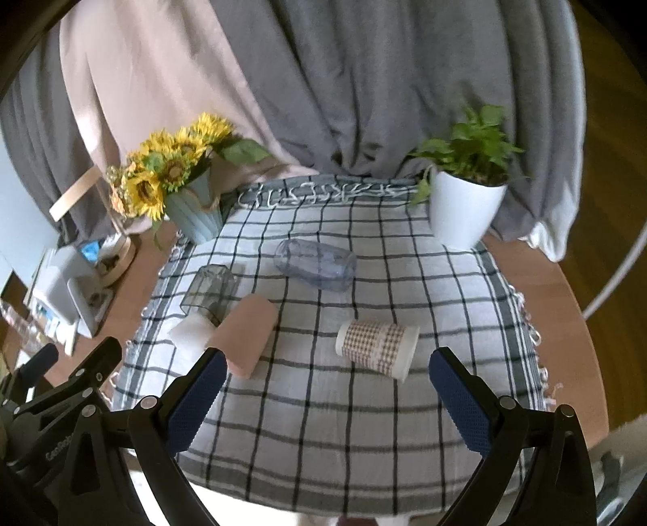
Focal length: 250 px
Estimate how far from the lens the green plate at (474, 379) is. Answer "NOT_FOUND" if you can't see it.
NOT_FOUND

